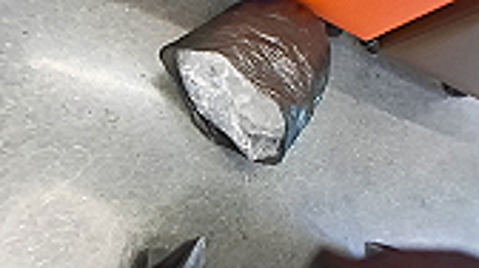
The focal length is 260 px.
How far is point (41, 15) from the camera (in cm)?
48.9
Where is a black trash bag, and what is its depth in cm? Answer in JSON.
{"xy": [246, 64], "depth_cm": 41.9}
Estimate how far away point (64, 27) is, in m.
0.503
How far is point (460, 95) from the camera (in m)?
1.033
